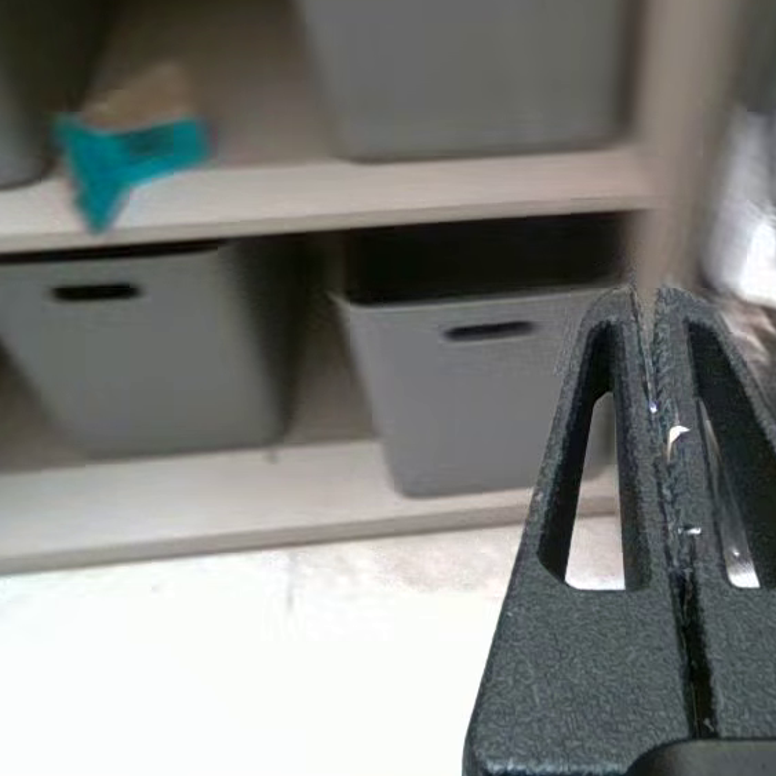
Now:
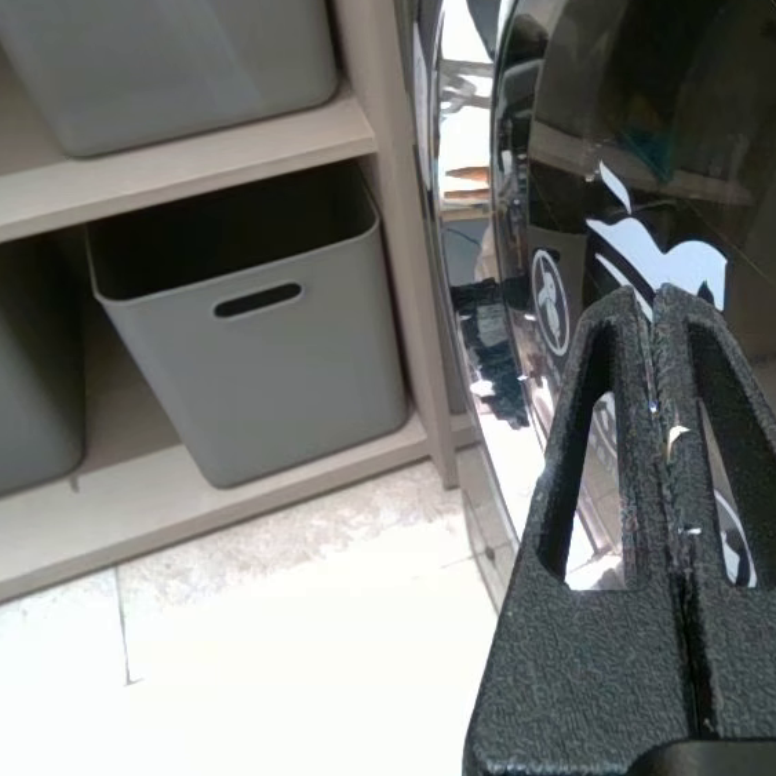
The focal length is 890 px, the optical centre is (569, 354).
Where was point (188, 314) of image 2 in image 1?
[420, 331]
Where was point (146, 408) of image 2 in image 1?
[352, 406]
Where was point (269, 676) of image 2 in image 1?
[414, 702]
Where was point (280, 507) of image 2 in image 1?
[456, 527]
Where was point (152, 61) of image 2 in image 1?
[446, 80]
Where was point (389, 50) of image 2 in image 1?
[695, 110]
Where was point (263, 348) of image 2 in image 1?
[482, 376]
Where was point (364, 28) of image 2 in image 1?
[671, 86]
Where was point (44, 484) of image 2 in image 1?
[245, 450]
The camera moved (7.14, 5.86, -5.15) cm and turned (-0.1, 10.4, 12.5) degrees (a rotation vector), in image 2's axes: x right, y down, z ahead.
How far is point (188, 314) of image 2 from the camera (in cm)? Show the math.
Match in image 1: (420, 331)
Lens distortion: small
Without the rotation = (420, 331) rotated by (0.1, -10.4, -12.5) degrees = (246, 381)
Shift in y = 381 − 314 = 67 px
Pixels from centre = 381 − 354 = 27 px
Depth = (focal length × move down − pixels from centre × move ahead) / shift = (890 × 5.86 − 27 × (-5.15)) / 67 = (5215.4 − (-139.05)) / 67 = 5354.45 / 67 = 79.9 cm
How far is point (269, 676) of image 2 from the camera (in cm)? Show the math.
Match in image 1: (414, 702)
Lens distortion: small
Without the rotation = (414, 702) rotated by (0.1, -10.4, -12.5) degrees = (326, 759)
Shift in y = 759 − 676 = 83 px
Pixels from centre = 759 − 354 = 405 px
Depth = (focal length × move down − pixels from centre × move ahead) / shift = (890 × 5.86 − 405 × (-5.15)) / 83 = (5215.4 − (-2085.75)) / 83 = 7301.15 / 83 = 88.0 cm
